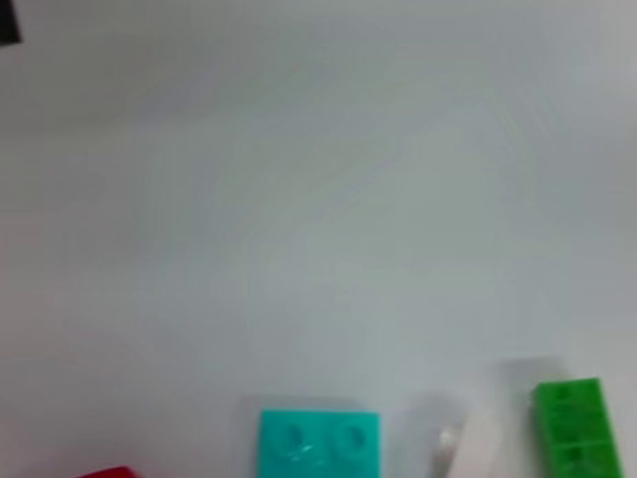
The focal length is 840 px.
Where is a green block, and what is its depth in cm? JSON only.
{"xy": [577, 440], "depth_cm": 21.5}
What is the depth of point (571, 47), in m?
0.272
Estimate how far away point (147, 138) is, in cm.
26.7
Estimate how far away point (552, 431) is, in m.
0.216
